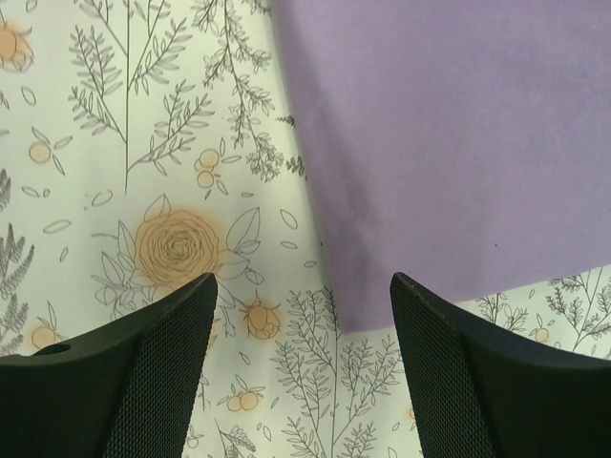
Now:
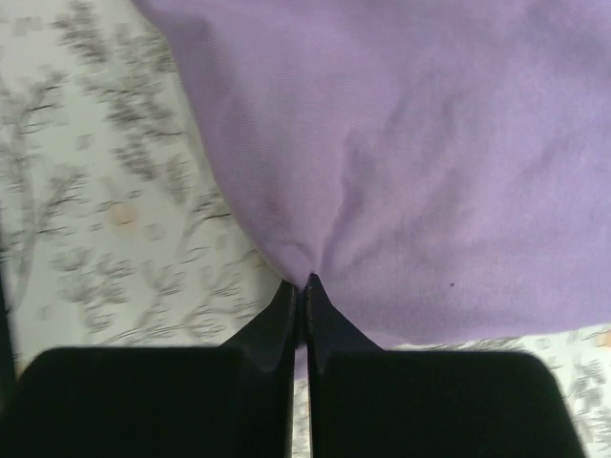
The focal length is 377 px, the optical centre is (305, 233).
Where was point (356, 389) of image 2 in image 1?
on the gripper
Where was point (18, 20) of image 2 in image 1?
out of view
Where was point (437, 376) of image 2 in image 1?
on the gripper
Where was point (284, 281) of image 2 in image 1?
on the gripper
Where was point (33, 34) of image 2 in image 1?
out of view
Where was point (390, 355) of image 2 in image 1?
on the gripper
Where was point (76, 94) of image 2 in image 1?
out of view
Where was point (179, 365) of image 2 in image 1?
on the gripper
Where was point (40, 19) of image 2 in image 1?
out of view
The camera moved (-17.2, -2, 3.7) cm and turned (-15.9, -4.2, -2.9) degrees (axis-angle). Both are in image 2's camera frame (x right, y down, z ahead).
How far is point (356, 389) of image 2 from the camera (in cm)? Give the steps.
Same point in image 1: it moves with the camera, so can't triangulate
Depth by eye ≈ 3.1 cm
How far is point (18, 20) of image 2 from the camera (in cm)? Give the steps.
Same point in image 1: out of view, so can't triangulate
Depth by eye ≈ 11.6 cm
